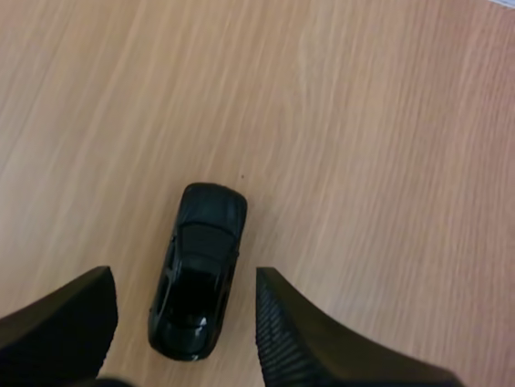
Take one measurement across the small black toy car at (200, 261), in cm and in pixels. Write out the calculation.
Physical size ≈ 6.8 cm
Endpoints: (174, 359), (222, 186)
Size in pixels = √((222 - 174)² + (359 - 186)²) = 180 px
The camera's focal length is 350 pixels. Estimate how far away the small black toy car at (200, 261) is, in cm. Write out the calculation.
Distance = focal length × physical size / size in pixels = 350 × 6.8 / 180 = 13.2 cm
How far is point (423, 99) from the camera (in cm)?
17.3
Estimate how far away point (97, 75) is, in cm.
16.0
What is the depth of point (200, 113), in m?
0.16
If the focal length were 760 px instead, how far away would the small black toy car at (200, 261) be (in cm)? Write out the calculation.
Distance = focal length × physical size / size in pixels = 760 × 6.8 / 180 = 28.7 cm
